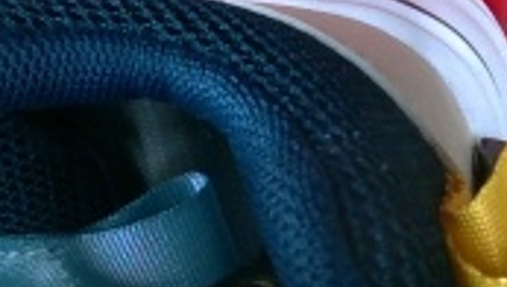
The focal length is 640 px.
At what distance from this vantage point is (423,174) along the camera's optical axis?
0.08 meters

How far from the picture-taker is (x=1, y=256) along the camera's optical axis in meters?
0.10

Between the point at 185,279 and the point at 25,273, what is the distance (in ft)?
0.07

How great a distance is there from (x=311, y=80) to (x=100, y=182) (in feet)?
0.12

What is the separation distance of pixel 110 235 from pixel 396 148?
0.04m

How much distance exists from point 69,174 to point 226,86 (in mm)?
31

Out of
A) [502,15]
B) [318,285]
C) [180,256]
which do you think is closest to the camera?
[318,285]

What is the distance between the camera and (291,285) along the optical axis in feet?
0.24

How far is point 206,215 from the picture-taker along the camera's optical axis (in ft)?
0.31

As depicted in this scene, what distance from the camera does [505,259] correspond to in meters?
0.07

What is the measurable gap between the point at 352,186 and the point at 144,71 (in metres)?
0.03

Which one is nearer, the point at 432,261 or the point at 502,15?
the point at 432,261

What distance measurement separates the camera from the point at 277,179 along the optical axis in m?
0.07

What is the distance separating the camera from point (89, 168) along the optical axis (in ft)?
0.32

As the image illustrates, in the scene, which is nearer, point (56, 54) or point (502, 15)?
point (56, 54)

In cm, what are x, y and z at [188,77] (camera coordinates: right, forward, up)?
(-0.7, 8.0, 0.8)

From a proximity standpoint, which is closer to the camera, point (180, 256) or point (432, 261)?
point (432, 261)

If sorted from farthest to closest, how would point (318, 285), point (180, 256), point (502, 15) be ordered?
point (502, 15)
point (180, 256)
point (318, 285)

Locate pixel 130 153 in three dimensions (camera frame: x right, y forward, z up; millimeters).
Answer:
(-17, 97, -2)

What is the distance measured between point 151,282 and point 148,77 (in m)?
0.03

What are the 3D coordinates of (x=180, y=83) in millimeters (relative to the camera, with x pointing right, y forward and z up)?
(-9, 80, 7)

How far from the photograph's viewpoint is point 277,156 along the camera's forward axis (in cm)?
7.5

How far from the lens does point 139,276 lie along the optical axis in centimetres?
9.5
